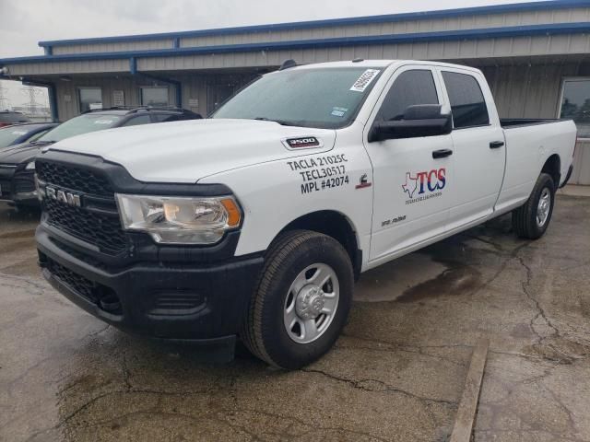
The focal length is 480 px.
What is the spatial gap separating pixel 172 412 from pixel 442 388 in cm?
152

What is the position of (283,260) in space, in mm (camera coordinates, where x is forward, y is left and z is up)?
(2633, 63, -214)

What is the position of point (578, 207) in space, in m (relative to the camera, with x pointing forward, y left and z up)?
(8.44, -4.95, 0.23)

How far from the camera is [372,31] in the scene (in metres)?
15.1

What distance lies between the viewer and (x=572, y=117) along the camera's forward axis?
10820 millimetres

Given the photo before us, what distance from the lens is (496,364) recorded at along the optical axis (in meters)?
3.05

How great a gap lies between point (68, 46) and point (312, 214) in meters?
22.3

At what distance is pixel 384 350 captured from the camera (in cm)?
326

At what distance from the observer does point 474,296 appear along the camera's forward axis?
4.24 meters

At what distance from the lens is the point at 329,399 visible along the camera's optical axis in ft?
8.79

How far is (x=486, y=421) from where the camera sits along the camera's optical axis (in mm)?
2471

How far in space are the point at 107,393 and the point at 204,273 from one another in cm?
105

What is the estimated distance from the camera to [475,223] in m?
4.70

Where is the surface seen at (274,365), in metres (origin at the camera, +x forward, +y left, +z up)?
(2.84, 0.12, -0.85)

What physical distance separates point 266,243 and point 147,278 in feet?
2.06

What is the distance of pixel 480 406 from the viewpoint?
8.49 feet

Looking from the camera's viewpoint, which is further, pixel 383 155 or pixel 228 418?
pixel 383 155

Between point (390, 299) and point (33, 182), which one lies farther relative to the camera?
point (33, 182)

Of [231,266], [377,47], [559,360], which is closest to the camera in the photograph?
[231,266]

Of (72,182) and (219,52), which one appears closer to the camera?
(72,182)

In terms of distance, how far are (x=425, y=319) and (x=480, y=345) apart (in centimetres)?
56

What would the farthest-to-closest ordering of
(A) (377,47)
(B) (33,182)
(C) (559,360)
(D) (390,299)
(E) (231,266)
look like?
1. (A) (377,47)
2. (B) (33,182)
3. (D) (390,299)
4. (C) (559,360)
5. (E) (231,266)

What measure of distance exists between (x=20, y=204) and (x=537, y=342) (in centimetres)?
675
